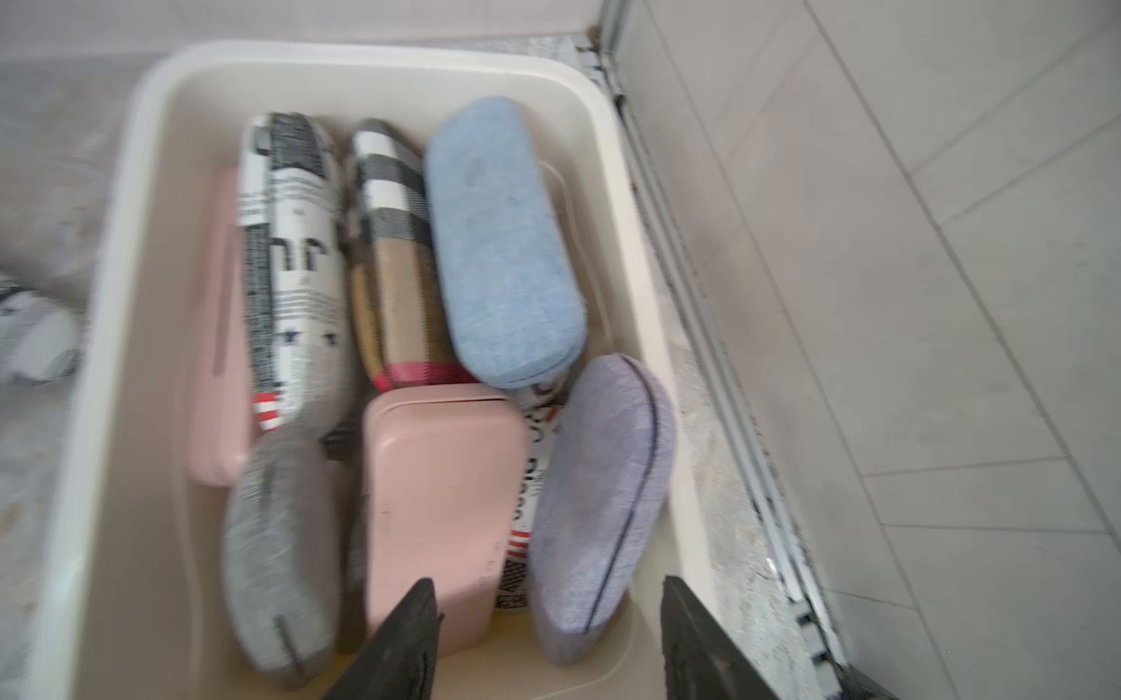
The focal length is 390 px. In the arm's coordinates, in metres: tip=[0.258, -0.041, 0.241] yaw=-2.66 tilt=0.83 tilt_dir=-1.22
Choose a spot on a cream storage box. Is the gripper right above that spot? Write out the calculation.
Cream storage box: pixel (139, 242)
Where the gripper would land: (508, 554)
Error right in the image ≈ -0.167 m
Error up in the image ≈ 0.120 m
Image right, in the arm's axes = (cos(yaw), sin(yaw)) = (cos(-2.66), sin(-2.66)) = (-0.886, -0.463)
Image up, in the arm's axes = (-sin(yaw), cos(yaw)) = (0.463, -0.886)
Move = error right × image right + error up × image up = -0.167 × (-0.886, -0.463) + 0.120 × (0.463, -0.886) = (0.204, -0.029) m
New position = tip + move = (0.258, -0.041) + (0.204, -0.029) = (0.462, -0.070) m
Distance to move = √(0.204² + (-0.029)²) = 0.206 m
Lined up (within 0.02 m)? 0.206 ≥ 0.02, so no
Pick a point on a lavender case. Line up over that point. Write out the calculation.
Lavender case: pixel (600, 485)
Where the gripper would land: (508, 554)
Error right in the image ≈ 0.031 m
Error up in the image ≈ 0.030 m
Image right, in the arm's axes = (cos(yaw), sin(yaw)) = (cos(-2.66), sin(-2.66)) = (-0.886, -0.463)
Image up, in the arm's axes = (-sin(yaw), cos(yaw)) = (0.463, -0.886)
Move = error right × image right + error up × image up = 0.031 × (-0.886, -0.463) + 0.030 × (0.463, -0.886) = (-0.014, -0.041) m
New position = tip + move = (0.258, -0.041) + (-0.014, -0.041) = (0.244, -0.082) m
Distance to move = √((-0.014)² + (-0.041)²) = 0.043 m
Lined up to begin with (within 0.02 m)? 0.043 ≥ 0.02, so no
